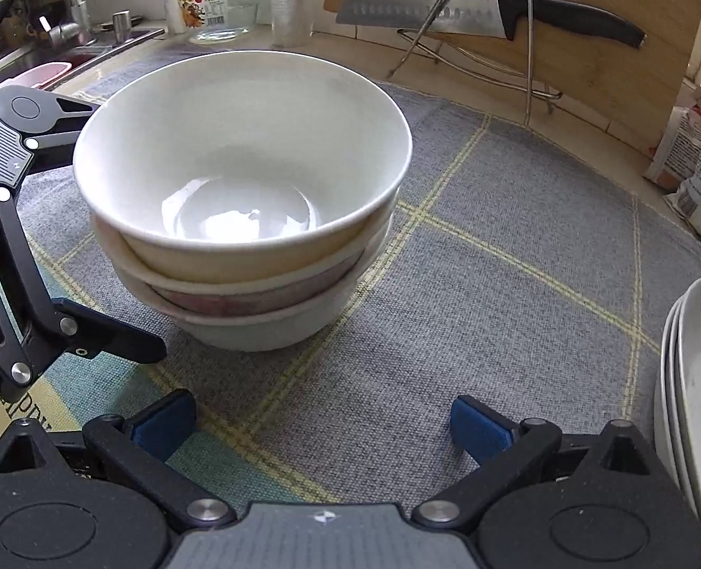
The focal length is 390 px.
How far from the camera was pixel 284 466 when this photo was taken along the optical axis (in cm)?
13.5

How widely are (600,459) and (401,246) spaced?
15.7cm

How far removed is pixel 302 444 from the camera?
0.141 metres

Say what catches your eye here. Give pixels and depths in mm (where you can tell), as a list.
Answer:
- wooden cutting board (602, 49): 234 mm
- sink tap (84, 21): 475 mm
- knife (486, 4): 264 mm
- wire stand (496, 28)

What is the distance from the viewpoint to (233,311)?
4.29 inches

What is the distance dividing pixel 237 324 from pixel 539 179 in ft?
0.822

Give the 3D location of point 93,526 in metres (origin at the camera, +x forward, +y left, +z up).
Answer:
(0.040, 0.037, -0.035)

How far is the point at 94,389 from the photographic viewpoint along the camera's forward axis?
0.144m

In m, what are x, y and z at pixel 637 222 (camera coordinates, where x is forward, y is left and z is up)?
(0.251, -0.231, 0.052)

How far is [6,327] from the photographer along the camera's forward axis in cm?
8.9

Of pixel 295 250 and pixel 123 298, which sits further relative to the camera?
pixel 123 298

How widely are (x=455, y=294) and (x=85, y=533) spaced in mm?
180

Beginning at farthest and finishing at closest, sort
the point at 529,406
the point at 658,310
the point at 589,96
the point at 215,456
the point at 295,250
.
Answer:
the point at 589,96
the point at 658,310
the point at 529,406
the point at 215,456
the point at 295,250

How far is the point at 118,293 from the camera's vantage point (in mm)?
176

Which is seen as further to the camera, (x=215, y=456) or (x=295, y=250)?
(x=215, y=456)

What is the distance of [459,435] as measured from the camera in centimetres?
13.2

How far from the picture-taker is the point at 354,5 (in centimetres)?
33.1

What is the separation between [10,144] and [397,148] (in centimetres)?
16.7
